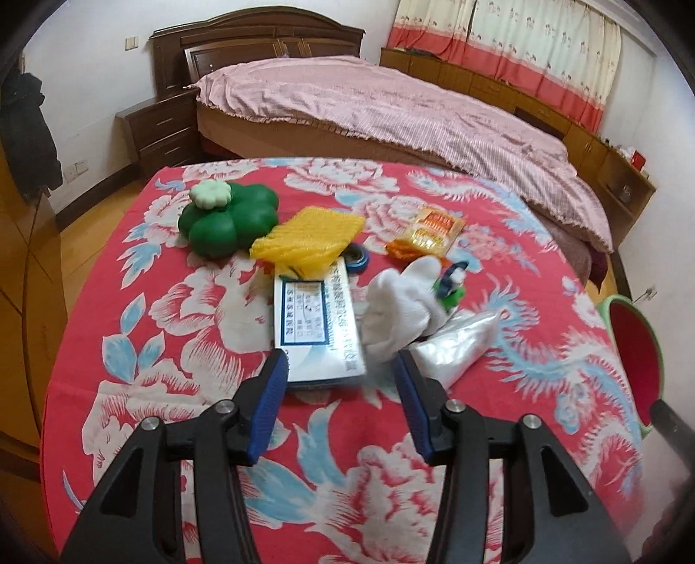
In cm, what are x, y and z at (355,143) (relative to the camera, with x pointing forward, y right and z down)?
(72.1, 3.2, -43.1)

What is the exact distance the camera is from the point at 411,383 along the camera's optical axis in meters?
0.09

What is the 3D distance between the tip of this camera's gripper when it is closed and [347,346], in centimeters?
1.6

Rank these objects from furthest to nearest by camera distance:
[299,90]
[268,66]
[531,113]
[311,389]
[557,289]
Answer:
1. [531,113]
2. [268,66]
3. [299,90]
4. [557,289]
5. [311,389]

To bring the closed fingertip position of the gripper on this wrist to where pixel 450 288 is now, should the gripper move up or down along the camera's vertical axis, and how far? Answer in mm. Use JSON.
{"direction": "up", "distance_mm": 34}

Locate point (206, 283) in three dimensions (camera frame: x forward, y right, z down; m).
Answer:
(0.186, -0.106, -0.003)

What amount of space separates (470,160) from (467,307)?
0.60 metres

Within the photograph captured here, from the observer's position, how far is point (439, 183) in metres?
0.33

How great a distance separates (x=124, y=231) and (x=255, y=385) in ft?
0.86

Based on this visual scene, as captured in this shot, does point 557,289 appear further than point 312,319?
Yes

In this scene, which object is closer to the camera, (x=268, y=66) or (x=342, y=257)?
(x=342, y=257)

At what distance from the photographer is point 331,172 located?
12.18 inches

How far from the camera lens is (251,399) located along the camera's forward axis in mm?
80

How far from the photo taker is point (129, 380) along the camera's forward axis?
0.13 metres

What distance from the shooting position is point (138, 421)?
114mm

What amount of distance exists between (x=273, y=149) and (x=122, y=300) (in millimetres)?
953

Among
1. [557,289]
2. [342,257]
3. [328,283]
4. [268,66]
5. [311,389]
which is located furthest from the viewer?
[268,66]

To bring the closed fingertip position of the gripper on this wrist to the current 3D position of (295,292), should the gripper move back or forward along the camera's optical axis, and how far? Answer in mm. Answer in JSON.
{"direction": "forward", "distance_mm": 36}

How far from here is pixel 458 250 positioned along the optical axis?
9.50 inches

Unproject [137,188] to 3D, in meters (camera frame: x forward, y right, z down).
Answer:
(1.185, -1.265, -0.604)

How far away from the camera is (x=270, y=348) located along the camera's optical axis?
16.1cm

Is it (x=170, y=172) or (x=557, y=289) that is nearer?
(x=557, y=289)

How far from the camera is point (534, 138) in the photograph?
103.7cm

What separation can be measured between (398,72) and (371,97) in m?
1.28

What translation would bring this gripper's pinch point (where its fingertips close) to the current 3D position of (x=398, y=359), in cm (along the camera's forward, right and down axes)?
(-1.9, 2.4, -0.4)

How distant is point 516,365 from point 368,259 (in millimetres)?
146

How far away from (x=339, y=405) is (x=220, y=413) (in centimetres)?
8.7
